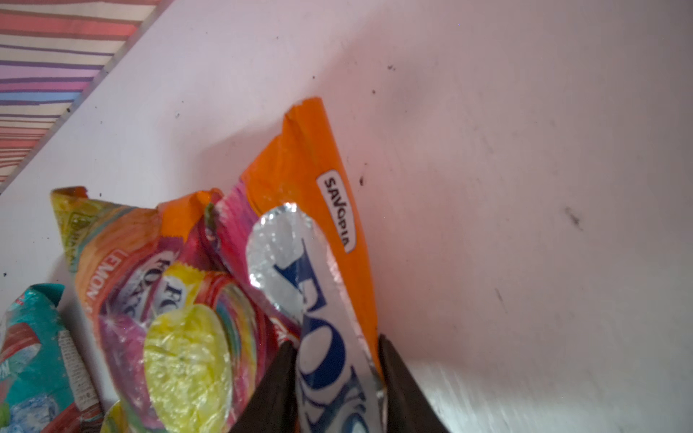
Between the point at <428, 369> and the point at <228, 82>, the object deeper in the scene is the point at <228, 82>.
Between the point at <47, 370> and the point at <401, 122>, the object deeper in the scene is the point at <47, 370>.
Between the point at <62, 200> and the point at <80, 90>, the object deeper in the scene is the point at <80, 90>.
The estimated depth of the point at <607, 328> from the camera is 74 millimeters.
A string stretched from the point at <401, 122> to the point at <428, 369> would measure 91 millimeters.
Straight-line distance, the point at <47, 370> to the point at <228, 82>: 231 millimeters.
